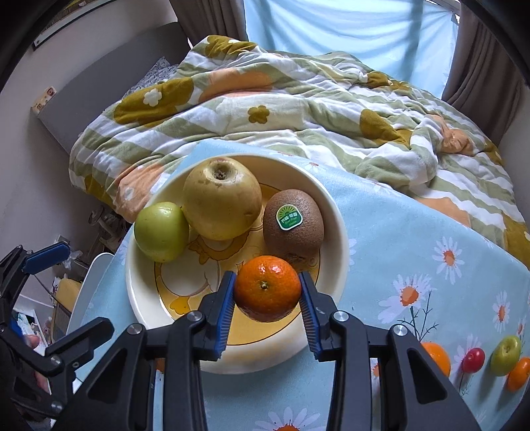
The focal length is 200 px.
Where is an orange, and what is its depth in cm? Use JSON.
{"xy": [267, 289], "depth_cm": 9.5}
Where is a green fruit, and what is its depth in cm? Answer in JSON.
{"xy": [161, 225], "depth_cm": 15.3}
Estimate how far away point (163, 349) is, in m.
0.06
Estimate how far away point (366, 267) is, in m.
0.17
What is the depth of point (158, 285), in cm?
17.6
